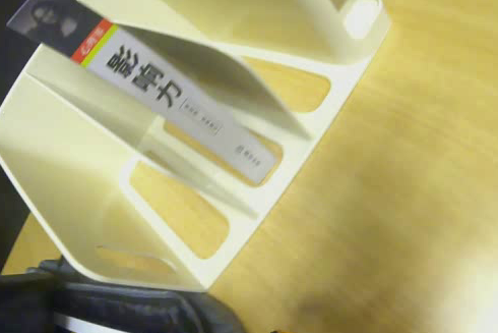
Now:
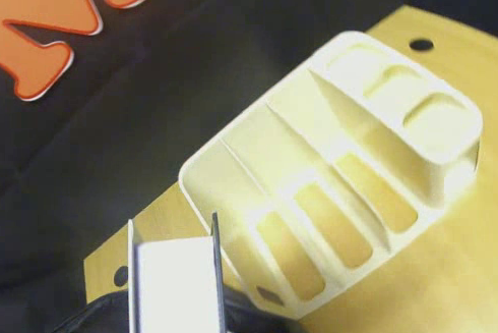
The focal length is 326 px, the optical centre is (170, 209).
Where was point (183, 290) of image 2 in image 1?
moved
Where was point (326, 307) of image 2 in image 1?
[243, 251]
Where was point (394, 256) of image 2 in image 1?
[318, 142]
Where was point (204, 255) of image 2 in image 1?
moved
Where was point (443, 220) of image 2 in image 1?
[369, 73]
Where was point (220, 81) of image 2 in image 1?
hidden
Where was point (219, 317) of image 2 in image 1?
moved
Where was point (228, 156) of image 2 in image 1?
[40, 93]
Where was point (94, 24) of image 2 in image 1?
out of view
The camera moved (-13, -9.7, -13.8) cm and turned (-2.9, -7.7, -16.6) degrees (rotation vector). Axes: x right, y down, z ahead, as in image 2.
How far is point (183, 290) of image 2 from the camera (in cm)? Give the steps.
Match in image 1: it moved, so can't triangulate
Depth by eye ≈ 11.3 cm
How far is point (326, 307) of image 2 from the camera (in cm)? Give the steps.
Match in image 1: (243, 251)
Lens distortion: too large to triangulate
Depth by eye ≈ 38.9 cm
